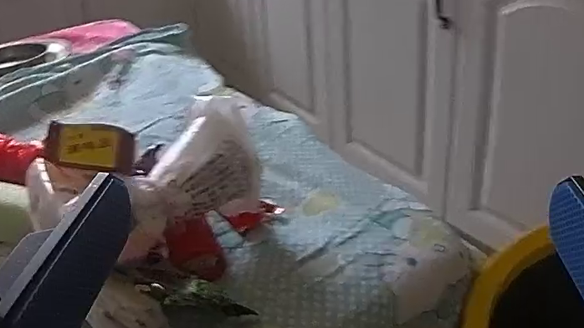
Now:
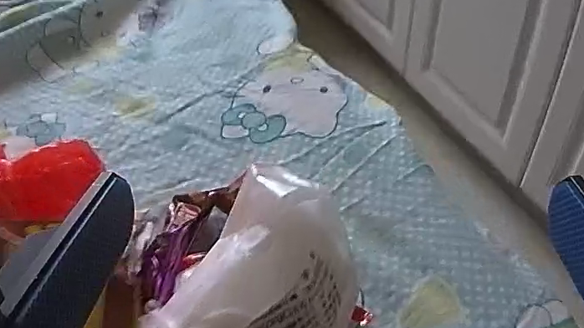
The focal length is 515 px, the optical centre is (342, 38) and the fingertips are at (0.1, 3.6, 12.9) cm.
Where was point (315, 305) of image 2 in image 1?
[234, 163]
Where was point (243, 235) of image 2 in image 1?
[191, 124]
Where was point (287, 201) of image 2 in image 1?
[213, 104]
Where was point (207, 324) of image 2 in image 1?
[174, 171]
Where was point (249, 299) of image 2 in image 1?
[196, 153]
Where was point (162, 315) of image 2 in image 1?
[146, 176]
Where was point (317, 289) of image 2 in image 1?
[234, 153]
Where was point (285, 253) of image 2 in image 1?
[214, 132]
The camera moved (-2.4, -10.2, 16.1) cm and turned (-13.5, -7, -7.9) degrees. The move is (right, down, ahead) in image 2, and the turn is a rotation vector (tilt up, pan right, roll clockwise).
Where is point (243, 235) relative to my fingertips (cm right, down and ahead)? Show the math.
Same point in image 1: (191, 124)
Lens distortion: significant, but it mostly cancels in the depth
With the camera's turn undone = (191, 124) rotated by (13.5, 7, 7.9) degrees = (256, -15)
Shift in y = -15 − 235 = -250 px
Pixels from centre = -15 − 38 = -53 px
Depth = (focal length × move down − pixels from centre × move ahead) / shift = (515 × (-10.2) − (-53) × 16.1) / (-250) = (-5253 − (-853.3)) / (-250) = -4399.7 / (-250) = 17.6 cm
Right of the camera ≈ -3.6 cm
Down from the camera ≈ 7.2 cm
Offset = (right, down, depth) − fingertips = (-3.6, 7.2, 17.6) − (0.1, 3.6, 12.9) = (-3.7, 3.6, 4.7) cm
If I closed now, would that point be between the fingertips? no
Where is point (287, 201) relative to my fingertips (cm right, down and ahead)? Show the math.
Same point in image 1: (213, 104)
Lens distortion: small
With the camera's turn undone = (213, 104) rotated by (13.5, 7, 7.9) degrees = (279, -32)
Shift in y = -32 − 201 = -233 px
Pixels from centre = -32 − 38 = -70 px
Depth = (focal length × move down − pixels from centre × move ahead) / shift = (515 × (-10.2) − (-70) × 16.1) / (-233) = (-5253 − (-1127)) / (-233) = -4126 / (-233) = 17.7 cm
Right of the camera ≈ -1.9 cm
Down from the camera ≈ 5.8 cm
Offset = (right, down, depth) − fingertips = (-1.9, 5.8, 17.7) − (0.1, 3.6, 12.9) = (-2.0, 2.2, 4.8) cm
If I closed now, would that point be between the fingertips? no
